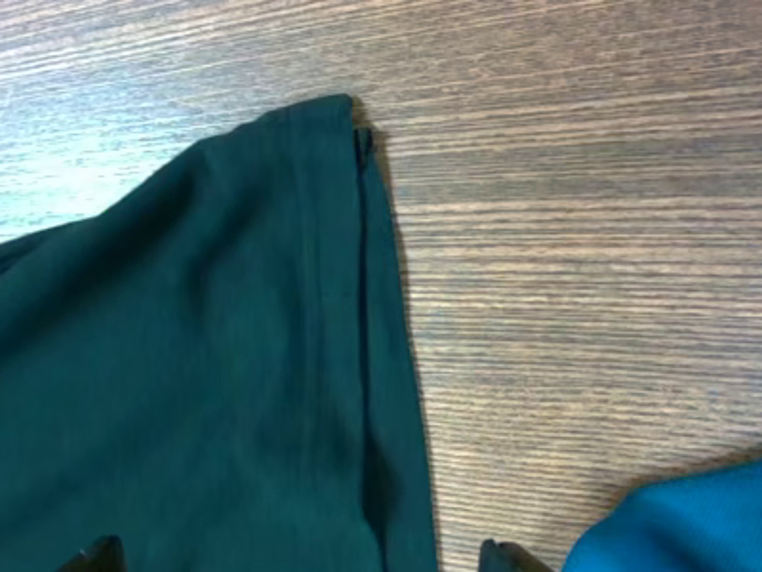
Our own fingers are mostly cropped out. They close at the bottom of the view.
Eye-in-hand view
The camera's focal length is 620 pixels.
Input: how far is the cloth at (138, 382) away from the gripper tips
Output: 13.7 cm
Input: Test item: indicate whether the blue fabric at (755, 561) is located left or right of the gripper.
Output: Right
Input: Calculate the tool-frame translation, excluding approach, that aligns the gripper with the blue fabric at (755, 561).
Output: 10.5 cm to the right / 3.7 cm down
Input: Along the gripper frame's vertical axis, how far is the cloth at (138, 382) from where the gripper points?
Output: 3.1 cm down
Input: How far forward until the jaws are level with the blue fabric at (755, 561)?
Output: 4.0 cm
